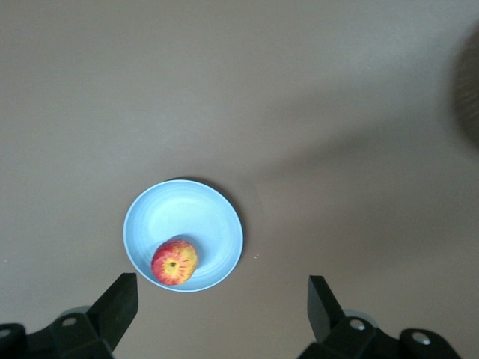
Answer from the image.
[INFO] the blue plate width (real): 20cm
